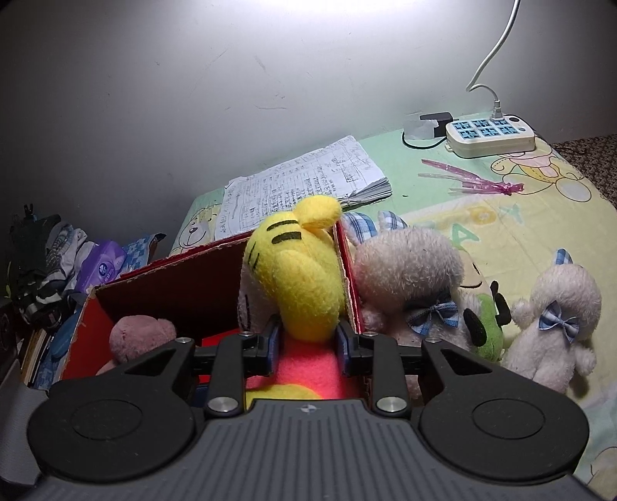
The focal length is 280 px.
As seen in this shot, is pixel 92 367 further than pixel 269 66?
No

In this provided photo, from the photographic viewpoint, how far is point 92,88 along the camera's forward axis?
1.375ft

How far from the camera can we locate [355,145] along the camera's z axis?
528 millimetres

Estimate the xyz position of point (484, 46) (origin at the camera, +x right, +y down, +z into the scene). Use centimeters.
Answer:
(37.2, -43.6, 41.1)

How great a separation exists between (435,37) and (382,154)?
28.5 centimetres

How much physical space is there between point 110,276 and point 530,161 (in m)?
0.856

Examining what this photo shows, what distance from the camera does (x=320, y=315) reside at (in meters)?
0.118

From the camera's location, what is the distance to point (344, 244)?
0.634 feet

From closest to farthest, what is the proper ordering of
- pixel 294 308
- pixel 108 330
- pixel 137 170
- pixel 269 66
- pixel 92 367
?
pixel 294 308 → pixel 92 367 → pixel 108 330 → pixel 269 66 → pixel 137 170

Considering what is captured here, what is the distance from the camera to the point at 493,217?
1.047ft

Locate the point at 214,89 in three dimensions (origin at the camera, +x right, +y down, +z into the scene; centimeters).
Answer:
(-18.8, -31.7, 47.8)

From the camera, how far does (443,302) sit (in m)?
0.174

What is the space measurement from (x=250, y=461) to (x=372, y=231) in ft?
0.685

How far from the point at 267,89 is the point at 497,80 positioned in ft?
1.680

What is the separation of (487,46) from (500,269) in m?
0.510

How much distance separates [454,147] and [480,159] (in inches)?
2.01

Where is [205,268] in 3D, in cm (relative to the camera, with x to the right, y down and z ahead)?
(-9.4, 1.5, 24.8)

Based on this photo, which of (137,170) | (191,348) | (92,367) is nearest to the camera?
(191,348)

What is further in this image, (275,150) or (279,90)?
(275,150)

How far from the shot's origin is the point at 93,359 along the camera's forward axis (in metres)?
0.230

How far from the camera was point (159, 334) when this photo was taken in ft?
0.795

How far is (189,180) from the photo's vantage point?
61.3 cm

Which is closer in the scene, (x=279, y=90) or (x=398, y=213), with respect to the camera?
(x=398, y=213)
